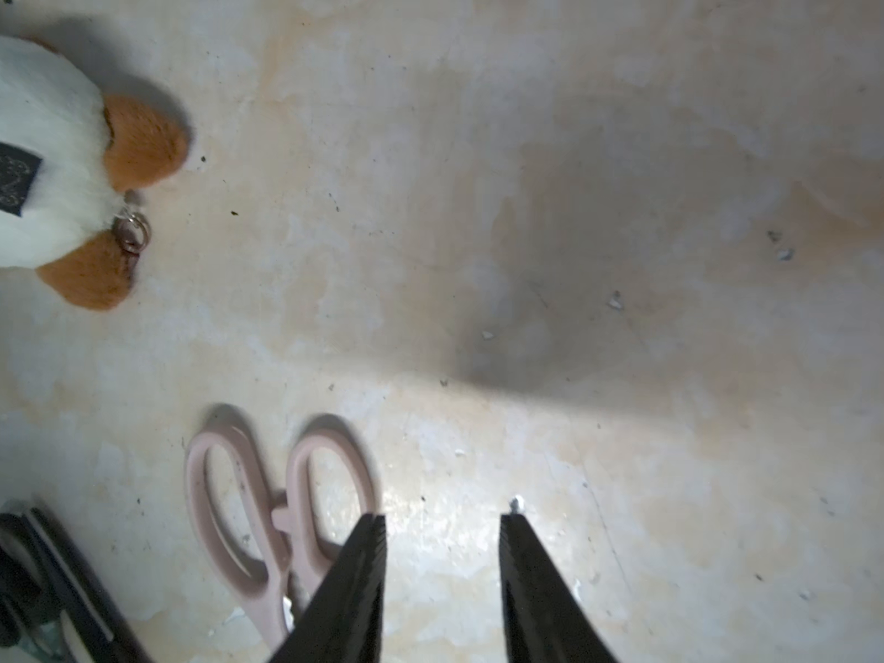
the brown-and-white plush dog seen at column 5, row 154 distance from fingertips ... 16.3 cm.
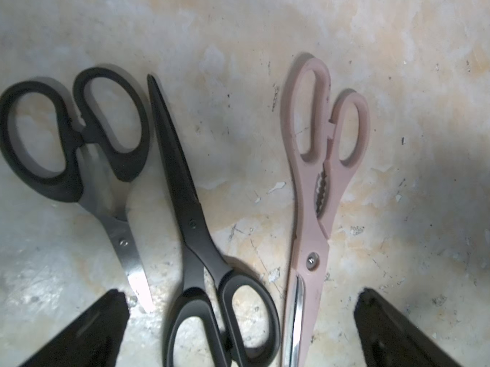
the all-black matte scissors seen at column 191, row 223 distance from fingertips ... 5.1 cm.
